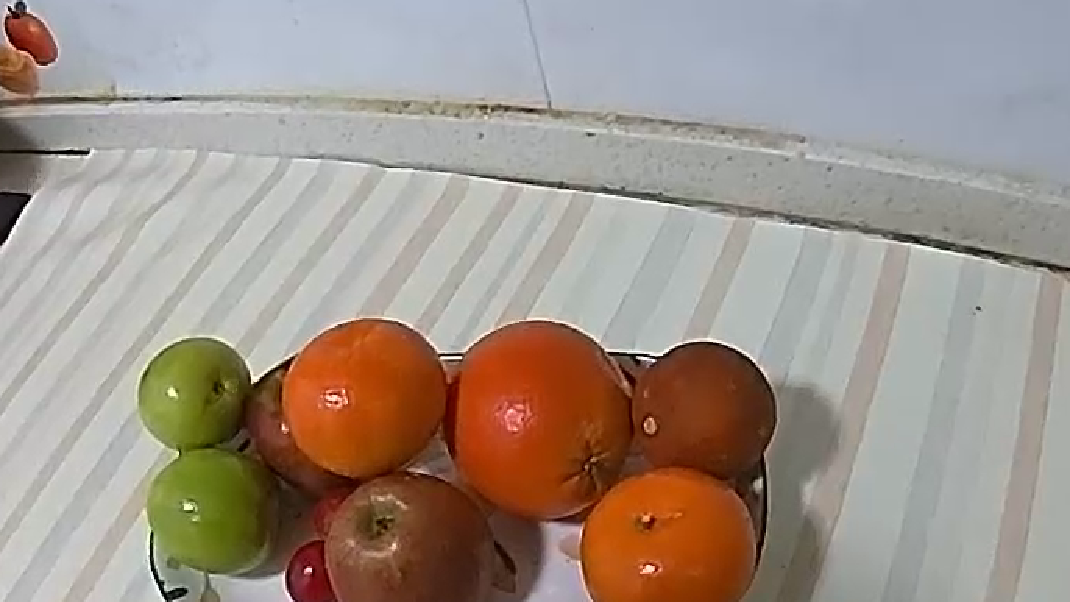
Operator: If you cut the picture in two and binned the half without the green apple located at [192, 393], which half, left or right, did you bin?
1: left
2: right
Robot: 2
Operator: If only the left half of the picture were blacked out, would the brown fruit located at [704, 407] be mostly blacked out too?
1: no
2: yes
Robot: 1
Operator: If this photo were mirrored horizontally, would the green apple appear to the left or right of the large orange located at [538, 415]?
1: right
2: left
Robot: 1
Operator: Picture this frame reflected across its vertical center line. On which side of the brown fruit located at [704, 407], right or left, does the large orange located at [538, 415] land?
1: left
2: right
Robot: 2
